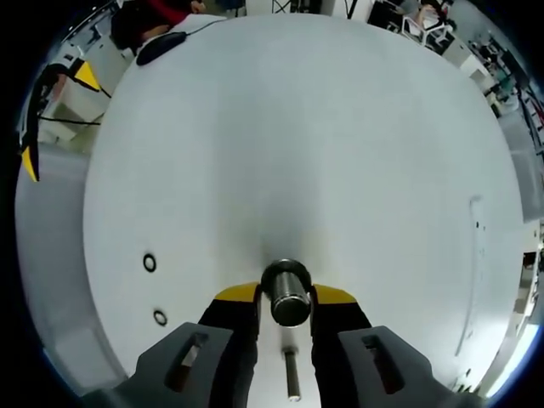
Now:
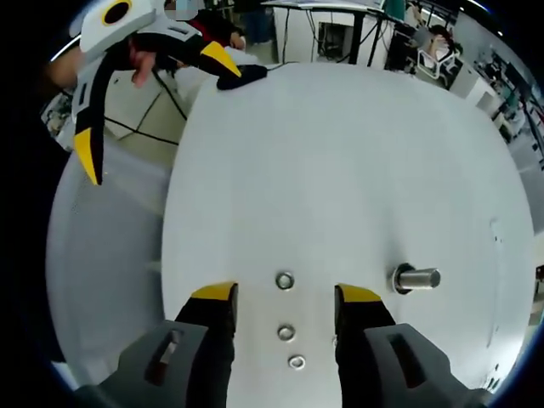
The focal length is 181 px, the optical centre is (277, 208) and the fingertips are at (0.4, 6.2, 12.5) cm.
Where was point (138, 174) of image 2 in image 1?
[65, 171]
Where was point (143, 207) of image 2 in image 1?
[71, 201]
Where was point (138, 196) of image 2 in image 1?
[66, 192]
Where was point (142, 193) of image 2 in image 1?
[69, 188]
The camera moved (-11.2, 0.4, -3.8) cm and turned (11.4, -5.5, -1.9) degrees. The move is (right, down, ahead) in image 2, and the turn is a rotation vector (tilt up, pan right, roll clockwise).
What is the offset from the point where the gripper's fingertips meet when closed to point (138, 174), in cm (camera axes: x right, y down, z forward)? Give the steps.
In image 1: (65, 171)
Lens distortion: too large to triangulate
Estimated depth ≈ 19.5 cm
Right of the camera ≈ -19.6 cm
Down from the camera ≈ -4.7 cm
Offset = (right, down, depth) − fingertips = (-19.6, -4.7, 19.5) − (0.4, 6.2, 12.5) = (-20.0, -10.9, 7.0) cm
Between the fingers? no
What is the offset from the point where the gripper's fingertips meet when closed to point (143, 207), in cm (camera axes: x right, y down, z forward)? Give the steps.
In image 1: (71, 201)
Lens distortion: too large to triangulate
Estimated depth ≈ 20.0 cm
Right of the camera ≈ -18.6 cm
Down from the camera ≈ 0.0 cm
Offset = (right, down, depth) − fingertips = (-18.6, 0.0, 20.0) − (0.4, 6.2, 12.5) = (-19.0, -6.2, 7.5) cm
Between the fingers? no
